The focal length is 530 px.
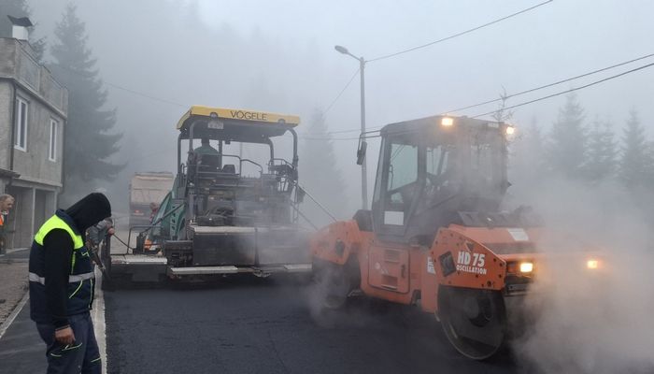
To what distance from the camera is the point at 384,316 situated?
22.2 ft

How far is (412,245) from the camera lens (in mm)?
5438

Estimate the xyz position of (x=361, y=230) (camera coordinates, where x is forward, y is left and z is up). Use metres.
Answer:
(6.47, -0.41, -0.53)

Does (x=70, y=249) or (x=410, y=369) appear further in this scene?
(x=410, y=369)

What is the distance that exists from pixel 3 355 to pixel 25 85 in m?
12.3

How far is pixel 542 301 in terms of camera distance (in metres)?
4.51

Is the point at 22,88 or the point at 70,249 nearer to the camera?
the point at 70,249

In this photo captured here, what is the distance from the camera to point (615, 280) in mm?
4840

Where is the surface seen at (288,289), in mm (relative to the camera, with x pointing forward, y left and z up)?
(8672, 630, -1664)

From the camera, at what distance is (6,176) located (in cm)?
1338

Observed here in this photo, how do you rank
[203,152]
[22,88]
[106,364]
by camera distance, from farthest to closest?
[22,88] > [203,152] > [106,364]

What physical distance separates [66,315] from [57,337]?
0.41 ft

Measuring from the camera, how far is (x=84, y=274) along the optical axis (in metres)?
3.29

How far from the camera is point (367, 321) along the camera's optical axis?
21.4 feet

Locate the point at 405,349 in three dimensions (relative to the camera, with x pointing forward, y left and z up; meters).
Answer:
(5.27, -0.77, -1.60)

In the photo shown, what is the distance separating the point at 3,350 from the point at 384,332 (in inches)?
150

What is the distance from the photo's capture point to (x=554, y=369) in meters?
4.51

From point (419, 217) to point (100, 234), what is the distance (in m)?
4.98

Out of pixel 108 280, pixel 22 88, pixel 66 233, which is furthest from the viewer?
pixel 22 88

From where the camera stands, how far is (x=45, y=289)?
10.0 ft

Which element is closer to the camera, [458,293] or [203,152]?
[458,293]

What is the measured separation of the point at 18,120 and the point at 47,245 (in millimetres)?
14113

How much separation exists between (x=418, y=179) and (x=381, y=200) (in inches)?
25.5
